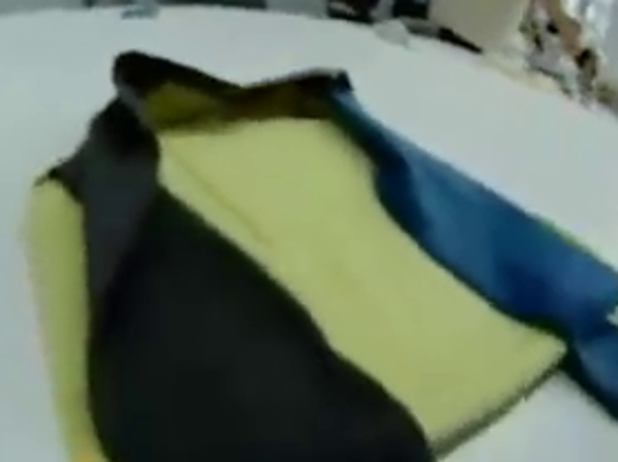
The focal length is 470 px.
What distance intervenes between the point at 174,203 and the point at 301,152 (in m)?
0.142

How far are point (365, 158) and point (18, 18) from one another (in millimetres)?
771

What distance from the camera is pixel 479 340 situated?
231 millimetres

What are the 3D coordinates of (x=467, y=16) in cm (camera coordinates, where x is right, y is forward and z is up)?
(55.5, 142.3, 72.4)

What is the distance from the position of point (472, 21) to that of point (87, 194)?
1.532 m

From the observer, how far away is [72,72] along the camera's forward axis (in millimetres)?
454

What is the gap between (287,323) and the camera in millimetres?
180

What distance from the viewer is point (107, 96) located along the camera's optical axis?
405 mm

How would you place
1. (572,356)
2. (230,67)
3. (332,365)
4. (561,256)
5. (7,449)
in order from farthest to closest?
(230,67)
(561,256)
(572,356)
(332,365)
(7,449)

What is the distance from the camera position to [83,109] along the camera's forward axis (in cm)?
37.0

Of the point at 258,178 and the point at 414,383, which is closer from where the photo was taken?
the point at 414,383

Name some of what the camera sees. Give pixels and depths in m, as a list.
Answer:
- dark sleeve (227, 418): 0.136 m
- garment (314, 263): 0.247 m

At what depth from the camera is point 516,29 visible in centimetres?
139.9

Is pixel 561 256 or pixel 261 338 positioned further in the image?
pixel 561 256

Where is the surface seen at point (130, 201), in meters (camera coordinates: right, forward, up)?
(-0.090, 0.230, 0.017)

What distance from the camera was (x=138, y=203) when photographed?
22.9cm

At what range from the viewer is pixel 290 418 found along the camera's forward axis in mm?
139

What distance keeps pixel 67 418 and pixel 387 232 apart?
0.212 m
